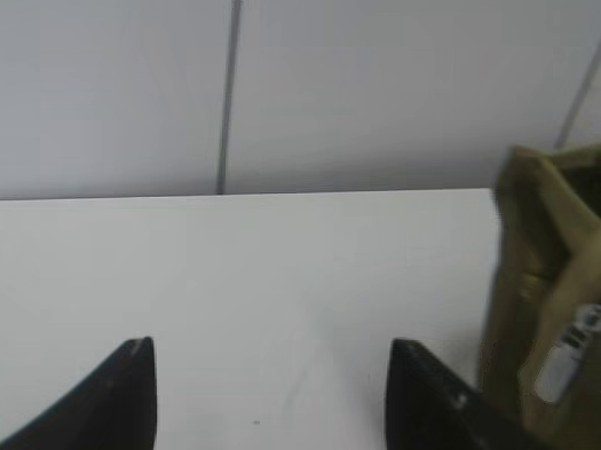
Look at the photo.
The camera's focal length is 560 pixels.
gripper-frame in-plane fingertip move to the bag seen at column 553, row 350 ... right 9.6 cm and down 3.4 cm
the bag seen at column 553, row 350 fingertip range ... 12.0 cm
